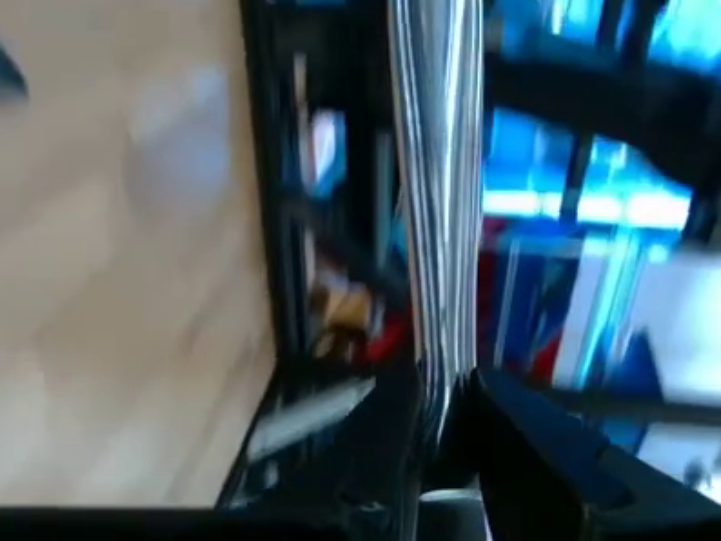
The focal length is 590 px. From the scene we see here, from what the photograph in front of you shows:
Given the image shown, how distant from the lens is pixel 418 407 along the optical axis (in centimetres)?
8.3

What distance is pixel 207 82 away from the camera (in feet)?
1.298

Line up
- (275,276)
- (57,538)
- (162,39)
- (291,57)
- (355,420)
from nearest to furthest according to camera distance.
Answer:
1. (57,538)
2. (355,420)
3. (162,39)
4. (291,57)
5. (275,276)

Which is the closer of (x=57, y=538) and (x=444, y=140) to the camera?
(x=57, y=538)

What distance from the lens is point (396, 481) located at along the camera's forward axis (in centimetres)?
6.1

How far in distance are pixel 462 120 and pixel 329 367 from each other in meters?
0.570

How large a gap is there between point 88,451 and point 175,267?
123 millimetres

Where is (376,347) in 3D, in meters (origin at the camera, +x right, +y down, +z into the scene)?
(0.019, 0.086, 0.655)

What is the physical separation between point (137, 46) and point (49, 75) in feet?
0.232

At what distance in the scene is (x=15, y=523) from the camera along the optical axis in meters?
0.035

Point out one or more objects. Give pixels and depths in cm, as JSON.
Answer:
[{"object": "slim shiny silver utensil handle", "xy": [433, 167], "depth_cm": 9.8}]

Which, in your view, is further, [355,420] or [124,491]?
[124,491]

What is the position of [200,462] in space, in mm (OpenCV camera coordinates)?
(-122, 147, 451)

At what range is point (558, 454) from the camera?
0.066 metres

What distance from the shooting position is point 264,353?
1.890 ft

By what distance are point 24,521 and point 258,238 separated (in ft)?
1.643

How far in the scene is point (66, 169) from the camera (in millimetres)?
267

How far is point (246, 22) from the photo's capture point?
0.448 meters
